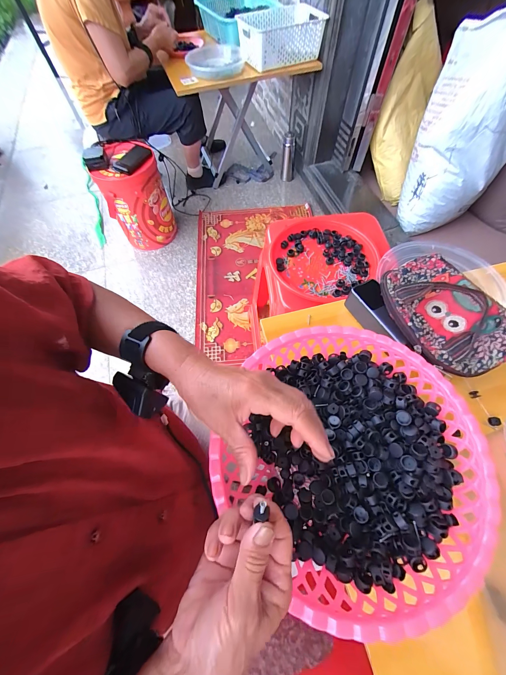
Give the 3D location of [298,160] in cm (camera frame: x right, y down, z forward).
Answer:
(25.0, -96.7, 142.9)

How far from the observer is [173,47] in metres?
1.01

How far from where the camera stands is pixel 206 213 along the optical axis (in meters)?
1.34

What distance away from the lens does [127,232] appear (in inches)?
46.92

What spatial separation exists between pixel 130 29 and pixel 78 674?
1676mm

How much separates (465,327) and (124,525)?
0.52 m

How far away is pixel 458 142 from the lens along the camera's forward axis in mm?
1006

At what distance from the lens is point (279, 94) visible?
1460 mm

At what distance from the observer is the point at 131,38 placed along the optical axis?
1.01m

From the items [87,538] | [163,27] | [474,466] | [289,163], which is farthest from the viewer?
[289,163]

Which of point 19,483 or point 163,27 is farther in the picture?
point 163,27

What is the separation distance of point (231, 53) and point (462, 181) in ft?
3.52

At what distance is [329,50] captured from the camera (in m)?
1.06

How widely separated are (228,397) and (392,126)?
1.62 meters

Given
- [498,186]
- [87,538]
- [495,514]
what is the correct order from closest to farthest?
[87,538], [495,514], [498,186]

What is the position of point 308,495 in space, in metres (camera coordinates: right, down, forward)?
(0.072, 0.205, 0.339)

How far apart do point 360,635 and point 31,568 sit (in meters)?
0.27

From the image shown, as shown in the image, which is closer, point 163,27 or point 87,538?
point 87,538

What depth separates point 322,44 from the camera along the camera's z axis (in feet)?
3.41

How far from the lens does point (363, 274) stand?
570mm

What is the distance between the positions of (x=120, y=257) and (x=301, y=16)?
124.7 centimetres

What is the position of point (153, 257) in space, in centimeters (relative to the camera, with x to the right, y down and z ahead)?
(-47.6, -38.5, 125.0)

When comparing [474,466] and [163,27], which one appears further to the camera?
[163,27]
